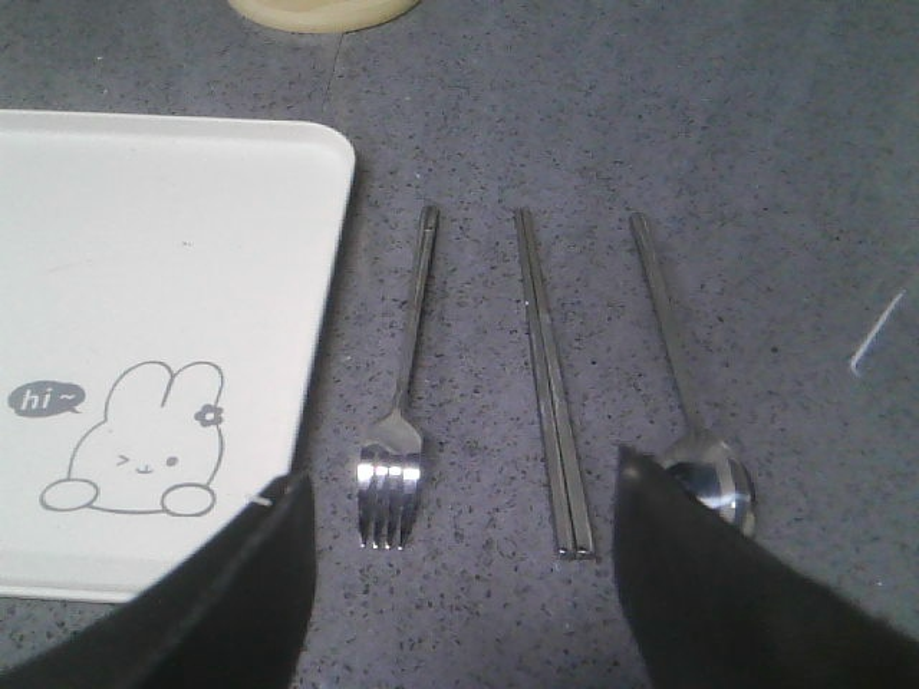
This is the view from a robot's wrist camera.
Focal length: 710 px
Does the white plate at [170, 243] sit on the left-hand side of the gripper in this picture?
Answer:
Yes
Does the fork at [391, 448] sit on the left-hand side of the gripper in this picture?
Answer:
Yes
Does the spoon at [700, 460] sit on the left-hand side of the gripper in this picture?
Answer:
No
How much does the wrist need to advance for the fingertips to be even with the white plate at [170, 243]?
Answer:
10.1 inches forward.
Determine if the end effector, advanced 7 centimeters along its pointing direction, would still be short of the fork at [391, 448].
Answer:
Yes
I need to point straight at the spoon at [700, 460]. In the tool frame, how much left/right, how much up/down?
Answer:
It's 3.8 inches right and 3.2 inches down.
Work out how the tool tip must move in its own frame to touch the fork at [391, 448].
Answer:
The gripper should go 1.2 inches left, 3.1 inches down and 6.2 inches forward.
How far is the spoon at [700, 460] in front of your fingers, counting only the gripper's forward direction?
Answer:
It's 6.1 inches.
